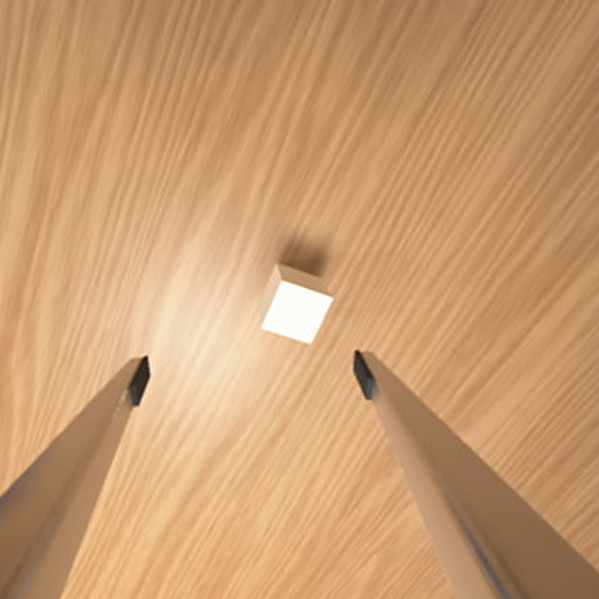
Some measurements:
Of the cube at pixel x=293, y=303 and point x=330, y=448, which lies nearer to the camera? Tell me briefly.
the cube at pixel x=293, y=303

Depth estimate for point x=7, y=401, please. Roughly is fine. Answer in a sentence.
It's about 24 cm away.

Is distance camera to point x=276, y=463 smaller than 10 cm? True or false?
False

For this photo, is point x=415, y=378 or point x=411, y=159 closer to the camera? Answer in a sentence.
The closer one is point x=411, y=159.

